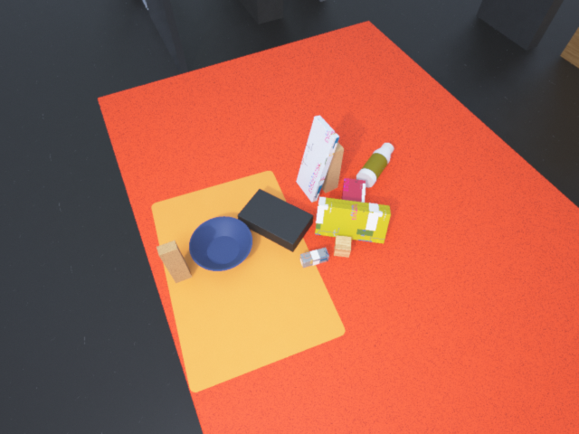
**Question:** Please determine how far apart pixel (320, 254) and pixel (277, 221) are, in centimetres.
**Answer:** 11.9

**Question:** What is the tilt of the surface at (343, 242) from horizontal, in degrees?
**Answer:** 0

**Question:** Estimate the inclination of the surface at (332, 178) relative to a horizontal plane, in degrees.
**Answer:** 90

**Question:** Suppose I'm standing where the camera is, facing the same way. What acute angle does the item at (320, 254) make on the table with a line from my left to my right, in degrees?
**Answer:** 17

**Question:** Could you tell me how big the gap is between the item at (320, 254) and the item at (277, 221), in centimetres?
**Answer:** 2.2

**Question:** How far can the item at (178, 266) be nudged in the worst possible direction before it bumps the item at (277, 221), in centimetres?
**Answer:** 14.8

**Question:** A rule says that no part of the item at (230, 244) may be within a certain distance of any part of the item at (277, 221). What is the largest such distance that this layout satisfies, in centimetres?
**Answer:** 0.8

